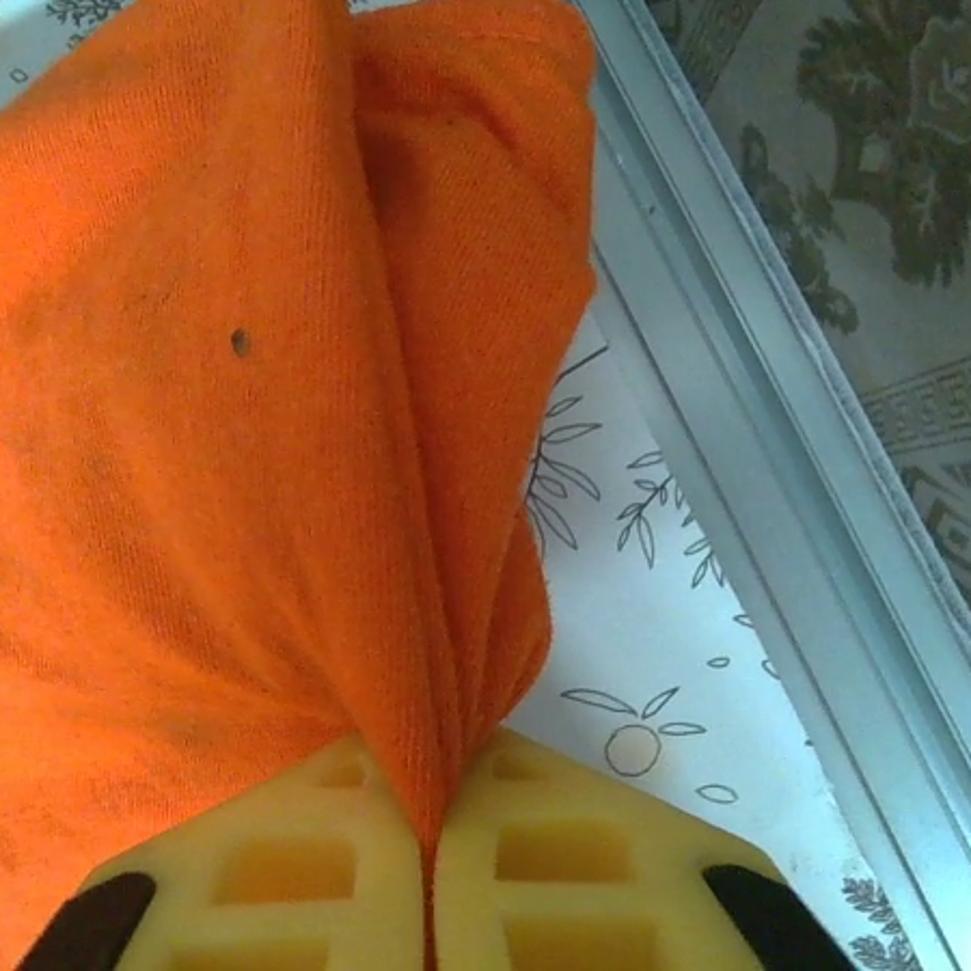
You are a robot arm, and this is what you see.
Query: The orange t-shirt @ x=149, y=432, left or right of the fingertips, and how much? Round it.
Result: Left: 0.04 meters
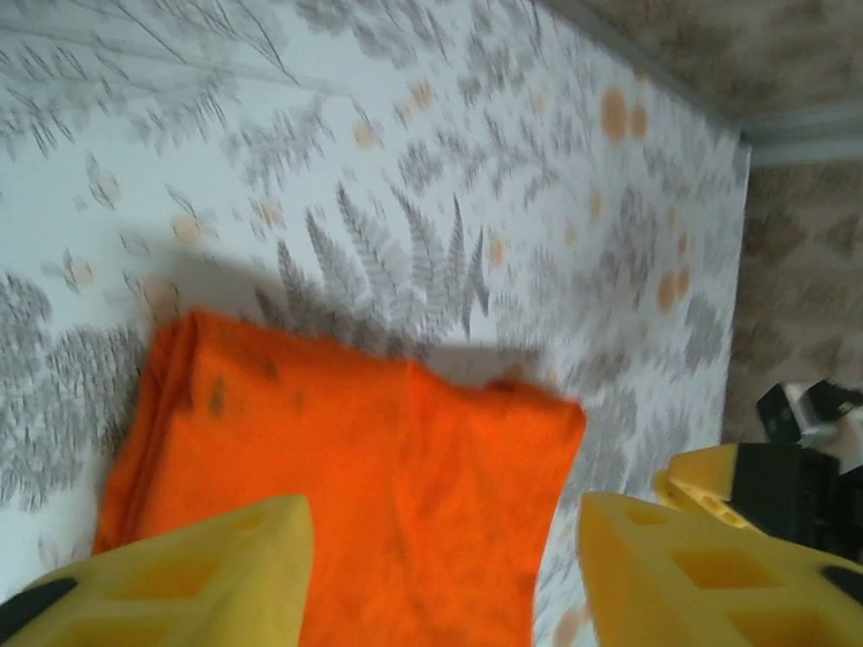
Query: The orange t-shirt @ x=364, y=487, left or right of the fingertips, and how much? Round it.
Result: Left: 0.03 meters
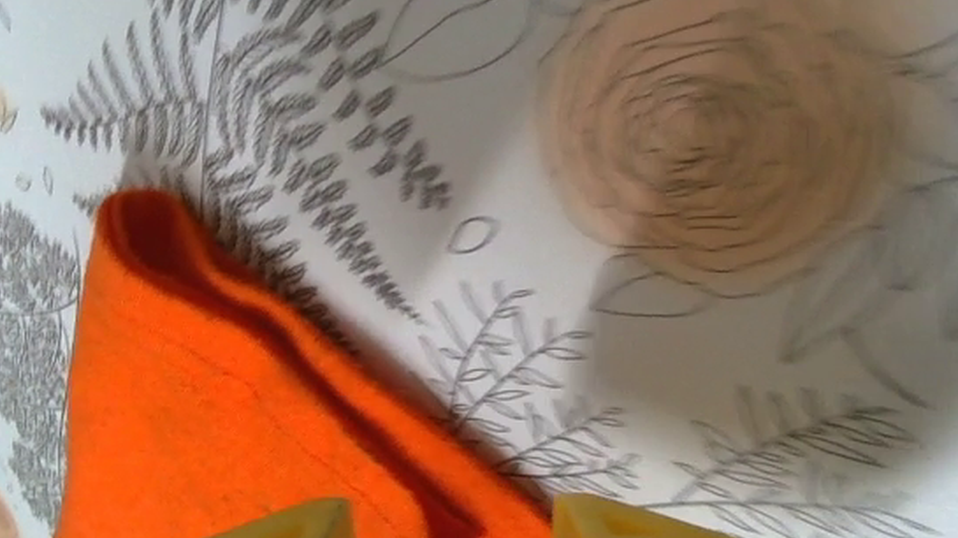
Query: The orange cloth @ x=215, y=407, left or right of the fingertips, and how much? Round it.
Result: Left: 0.05 meters
